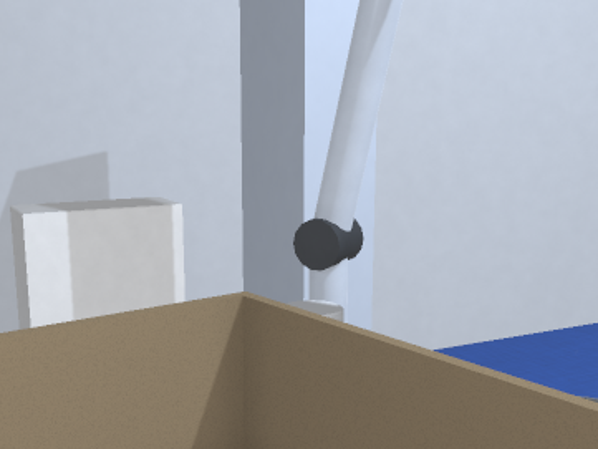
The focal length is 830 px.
(1) For pixel (169, 290) and pixel (582, 375), whose distance to the camera is larger?
Solution: pixel (169, 290)
(2) For pixel (116, 318) and pixel (15, 219), whose distance to the camera is larger?
Solution: pixel (15, 219)
(3) For pixel (534, 410) and pixel (181, 357), whose distance to the camera is larger?
Solution: pixel (181, 357)
(4) Compute the depth of pixel (192, 328) in camera coordinates. [inches]
Solution: 29.5
(5) What is the true 3D distance from pixel (116, 318) to pixel (192, 328)? [inches]
Solution: 3.1
(6) What is the true 3D distance from pixel (181, 357) to pixel (534, 410)? [inches]
Solution: 13.2
(7) Find the real distance, not the image one, between pixel (582, 375) and pixel (15, 219). [inches]
Solution: 77.4
